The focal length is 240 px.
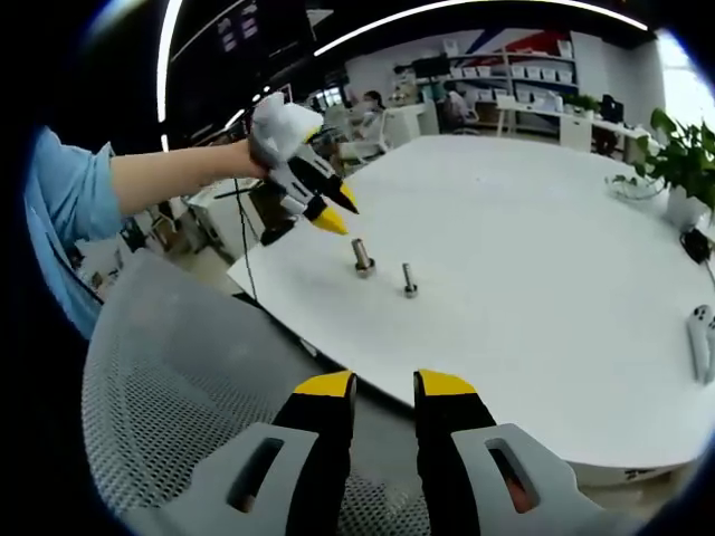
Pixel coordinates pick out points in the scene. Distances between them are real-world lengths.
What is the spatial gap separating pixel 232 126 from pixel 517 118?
6.528m

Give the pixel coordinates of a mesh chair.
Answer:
(169,380)

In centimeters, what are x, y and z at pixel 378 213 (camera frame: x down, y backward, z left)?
(-13.7, -58.2, -1.2)

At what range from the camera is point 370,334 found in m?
0.323

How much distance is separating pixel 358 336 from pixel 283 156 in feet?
0.839

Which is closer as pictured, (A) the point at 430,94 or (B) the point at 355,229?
(B) the point at 355,229

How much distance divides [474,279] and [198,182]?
0.432 m

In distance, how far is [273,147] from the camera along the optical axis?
0.735 ft

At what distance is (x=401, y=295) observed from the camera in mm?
364

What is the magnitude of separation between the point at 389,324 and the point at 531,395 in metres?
0.215

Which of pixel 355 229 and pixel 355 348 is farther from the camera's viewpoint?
pixel 355 229

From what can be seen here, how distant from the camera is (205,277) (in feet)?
8.414

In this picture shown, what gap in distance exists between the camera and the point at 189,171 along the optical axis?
0.731ft

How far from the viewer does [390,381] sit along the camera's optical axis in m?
0.262

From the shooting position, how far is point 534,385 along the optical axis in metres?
0.201

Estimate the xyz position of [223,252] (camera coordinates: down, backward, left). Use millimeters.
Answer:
(-225, -2926, 2157)

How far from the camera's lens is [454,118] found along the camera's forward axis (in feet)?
12.595
